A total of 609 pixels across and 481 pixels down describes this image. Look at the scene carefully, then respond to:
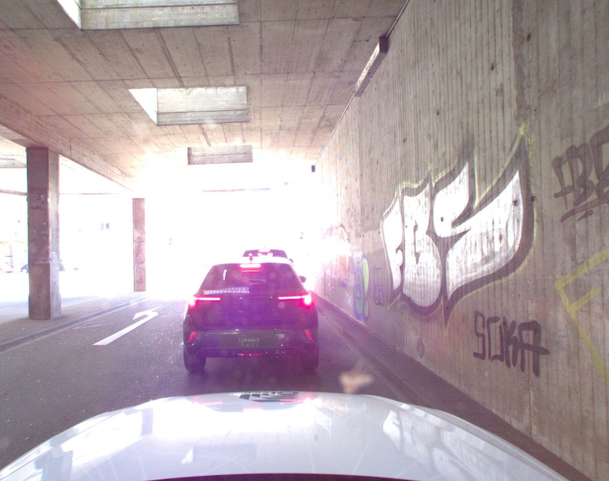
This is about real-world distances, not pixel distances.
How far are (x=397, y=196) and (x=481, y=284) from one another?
232 cm

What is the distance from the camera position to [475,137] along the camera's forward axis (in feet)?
12.1

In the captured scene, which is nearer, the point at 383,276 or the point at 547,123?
the point at 547,123

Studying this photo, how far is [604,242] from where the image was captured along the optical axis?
7.83 ft

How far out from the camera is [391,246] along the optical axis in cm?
598

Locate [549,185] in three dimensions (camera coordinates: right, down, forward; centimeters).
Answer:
(172, -38, 281)

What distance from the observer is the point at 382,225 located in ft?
20.6

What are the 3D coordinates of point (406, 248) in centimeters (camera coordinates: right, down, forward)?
(141, 13, 530)

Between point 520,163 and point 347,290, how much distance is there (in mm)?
6049

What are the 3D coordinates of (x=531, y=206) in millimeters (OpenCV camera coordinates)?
(1695, -249, 2962)

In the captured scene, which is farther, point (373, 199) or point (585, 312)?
point (373, 199)

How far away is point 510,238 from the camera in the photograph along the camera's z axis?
320 centimetres

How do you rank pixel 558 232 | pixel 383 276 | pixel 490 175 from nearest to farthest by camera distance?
pixel 558 232
pixel 490 175
pixel 383 276

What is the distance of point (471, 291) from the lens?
12.2 ft

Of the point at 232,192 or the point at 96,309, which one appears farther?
the point at 232,192

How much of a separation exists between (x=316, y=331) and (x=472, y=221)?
2106 millimetres

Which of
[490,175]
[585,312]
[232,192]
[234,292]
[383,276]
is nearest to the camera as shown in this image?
[585,312]

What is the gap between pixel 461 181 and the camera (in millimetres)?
3950

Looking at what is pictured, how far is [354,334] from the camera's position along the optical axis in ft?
22.0

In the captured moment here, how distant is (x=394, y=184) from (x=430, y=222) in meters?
1.33

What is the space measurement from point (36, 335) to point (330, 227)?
7.83m

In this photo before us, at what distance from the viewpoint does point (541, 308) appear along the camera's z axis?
2852mm

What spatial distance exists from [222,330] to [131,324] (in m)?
4.64
